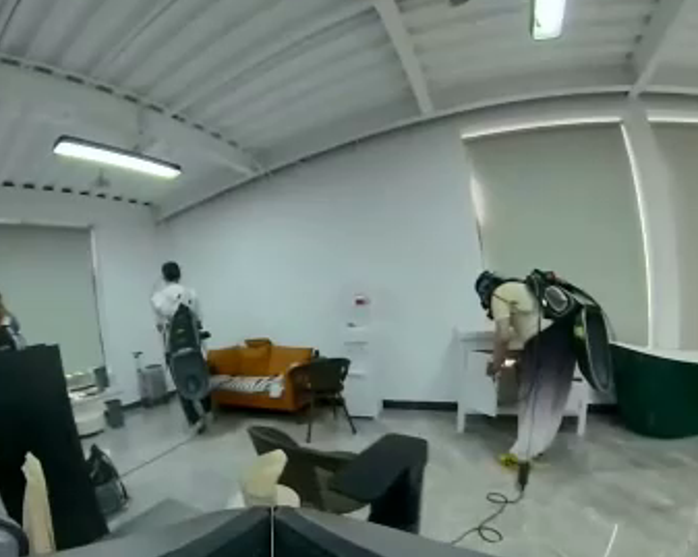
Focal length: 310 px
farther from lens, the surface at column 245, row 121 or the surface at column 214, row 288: the surface at column 214, row 288
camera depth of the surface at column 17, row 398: 0.72m
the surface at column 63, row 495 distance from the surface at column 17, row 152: 3.12m
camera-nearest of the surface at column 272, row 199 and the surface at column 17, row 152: the surface at column 17, row 152
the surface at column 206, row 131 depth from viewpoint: 2.82m
